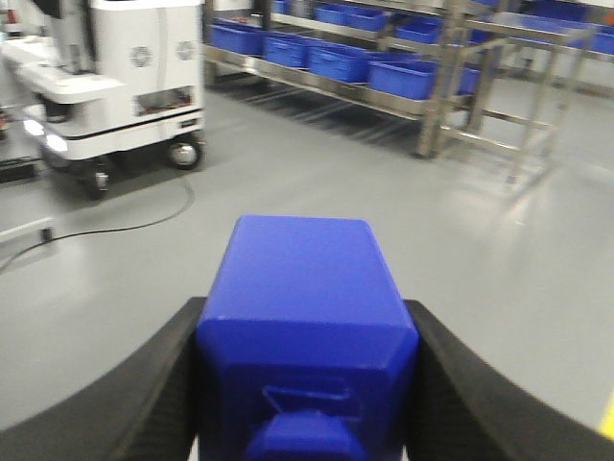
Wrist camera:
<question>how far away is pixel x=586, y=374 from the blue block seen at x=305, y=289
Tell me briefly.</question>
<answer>The straight-line distance between the blue block seen at x=305, y=289 and pixel x=586, y=374 is 5.5 feet.</answer>
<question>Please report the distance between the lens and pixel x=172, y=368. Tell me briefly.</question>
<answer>The camera sees pixel x=172, y=368 at a depth of 0.3 feet.</answer>
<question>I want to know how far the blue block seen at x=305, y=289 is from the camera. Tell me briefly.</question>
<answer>The blue block seen at x=305, y=289 has a depth from the camera of 0.4 feet.</answer>
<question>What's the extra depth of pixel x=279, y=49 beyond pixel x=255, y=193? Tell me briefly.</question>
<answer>Measured from the camera, pixel x=279, y=49 sits behind pixel x=255, y=193 by 3.1 feet.</answer>
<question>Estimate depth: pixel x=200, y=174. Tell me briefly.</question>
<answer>The estimated depth of pixel x=200, y=174 from the camera is 8.4 feet.</answer>
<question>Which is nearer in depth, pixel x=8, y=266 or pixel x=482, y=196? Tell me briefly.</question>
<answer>Comparing pixel x=8, y=266 with pixel x=482, y=196, the nearer to the camera is pixel x=8, y=266.</answer>
